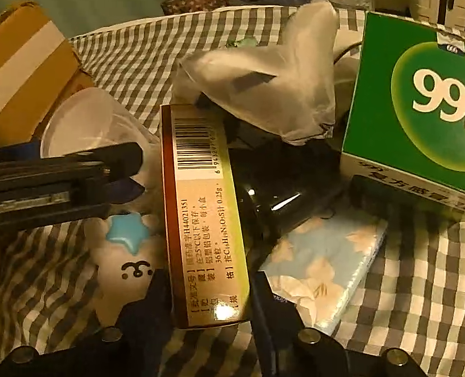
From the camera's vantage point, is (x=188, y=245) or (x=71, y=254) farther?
(x=71, y=254)

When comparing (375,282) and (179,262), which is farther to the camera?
(375,282)

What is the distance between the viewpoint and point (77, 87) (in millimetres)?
315

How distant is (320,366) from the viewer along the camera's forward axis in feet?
0.21

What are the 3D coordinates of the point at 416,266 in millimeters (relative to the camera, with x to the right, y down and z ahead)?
(110, 44, 149)

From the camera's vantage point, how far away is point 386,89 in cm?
12.4

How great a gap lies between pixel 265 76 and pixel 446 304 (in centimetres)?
16.0

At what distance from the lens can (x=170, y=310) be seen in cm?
9.7

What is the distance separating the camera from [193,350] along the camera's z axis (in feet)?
0.52

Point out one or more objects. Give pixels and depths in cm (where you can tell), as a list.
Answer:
- white bag (273, 89): 11.7 cm
- floral tissue pack (327, 264)

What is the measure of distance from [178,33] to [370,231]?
338 mm

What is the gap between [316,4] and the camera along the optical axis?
12.8 centimetres

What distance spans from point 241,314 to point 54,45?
33.4 centimetres

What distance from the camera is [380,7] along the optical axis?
141.0 centimetres

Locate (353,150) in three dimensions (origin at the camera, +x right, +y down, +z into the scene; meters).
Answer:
(0.054, -0.017, 0.125)

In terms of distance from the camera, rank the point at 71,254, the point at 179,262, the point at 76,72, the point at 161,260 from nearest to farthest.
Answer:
the point at 179,262 < the point at 161,260 < the point at 71,254 < the point at 76,72

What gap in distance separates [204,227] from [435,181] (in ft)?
0.35

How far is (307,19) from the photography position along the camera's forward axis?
0.12 metres
